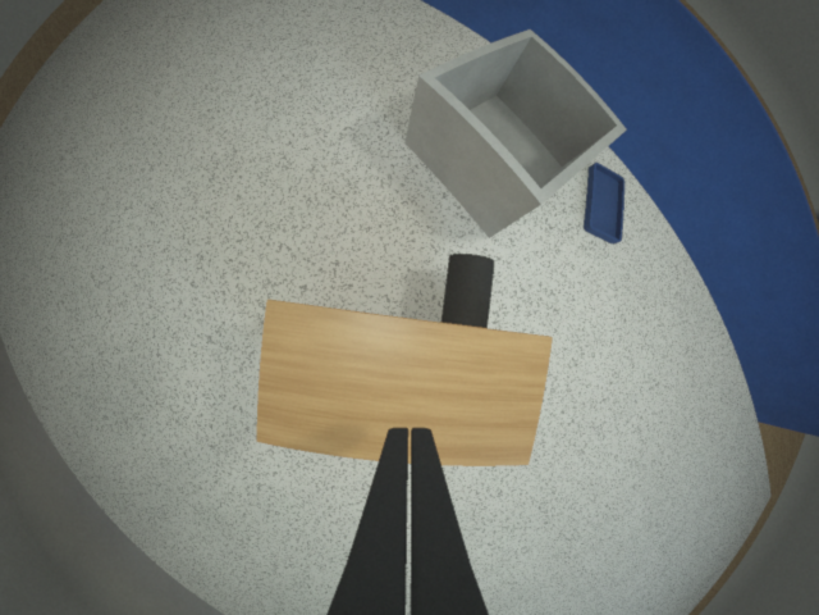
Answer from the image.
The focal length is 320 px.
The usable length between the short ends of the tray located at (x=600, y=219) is 70 mm.
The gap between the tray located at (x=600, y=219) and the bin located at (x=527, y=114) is 24 mm.
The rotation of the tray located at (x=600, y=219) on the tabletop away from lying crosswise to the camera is 75°.
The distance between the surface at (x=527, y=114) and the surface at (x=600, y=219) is 122 mm.
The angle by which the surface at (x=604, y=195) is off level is 0°.
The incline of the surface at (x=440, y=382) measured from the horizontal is 0°.
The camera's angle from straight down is 6°.
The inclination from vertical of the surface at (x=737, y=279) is 0°.
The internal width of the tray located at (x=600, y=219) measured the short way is 37 mm.
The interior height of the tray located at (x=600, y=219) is 8 mm.
